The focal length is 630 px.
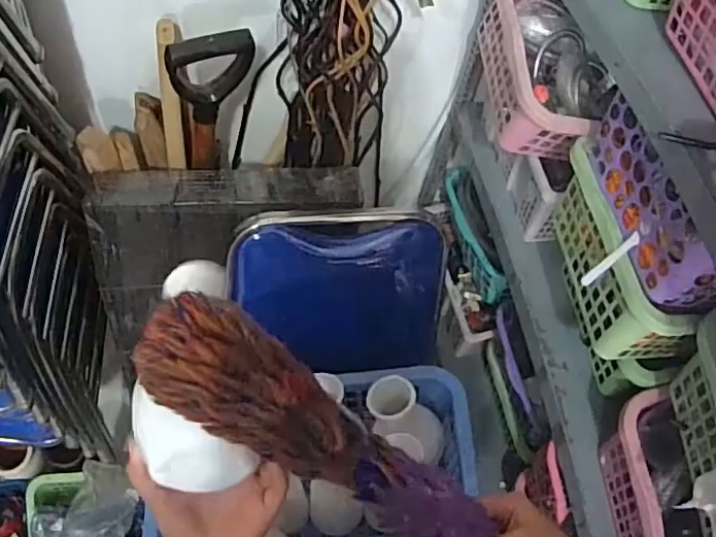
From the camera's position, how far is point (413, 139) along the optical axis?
1.34 metres

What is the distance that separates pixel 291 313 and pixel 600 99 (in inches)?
22.34

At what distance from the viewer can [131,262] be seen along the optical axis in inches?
40.48

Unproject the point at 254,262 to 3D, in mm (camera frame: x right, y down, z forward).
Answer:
(-154, -8, 929)

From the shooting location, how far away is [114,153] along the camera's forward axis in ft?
3.25

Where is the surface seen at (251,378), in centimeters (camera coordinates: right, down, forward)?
(-6.1, 6.5, 36.3)

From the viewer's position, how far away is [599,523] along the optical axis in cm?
83.4

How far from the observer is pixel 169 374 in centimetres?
34.6

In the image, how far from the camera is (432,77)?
1.20 m

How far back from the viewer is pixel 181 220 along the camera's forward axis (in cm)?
98.8

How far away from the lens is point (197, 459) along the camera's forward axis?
0.41 m

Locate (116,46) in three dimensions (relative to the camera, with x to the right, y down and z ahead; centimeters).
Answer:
(-42.1, -38.9, 100.4)

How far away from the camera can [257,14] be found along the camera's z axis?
974 mm
